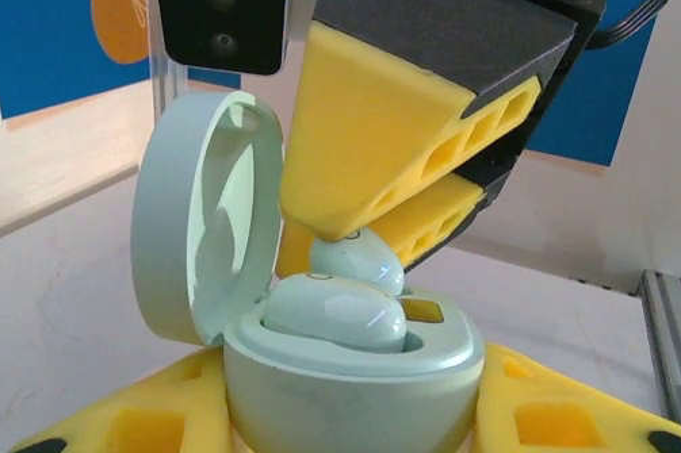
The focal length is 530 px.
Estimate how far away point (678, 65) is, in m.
0.591
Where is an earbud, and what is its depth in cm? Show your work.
Position in the image: (363, 257)
Edge pixels: (314, 242), (402, 269)
Span in the image = sqrt((402 - 314)**2 + (269 - 242)**2) = 92 px
True span ~ 1.8 cm
Depth = focal length * true span / span in the image = 530 * 1.8 / 92 = 10.4 cm
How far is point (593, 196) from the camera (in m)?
0.675
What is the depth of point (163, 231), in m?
0.087
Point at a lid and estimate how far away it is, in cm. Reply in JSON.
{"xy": [233, 230], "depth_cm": 12.2}
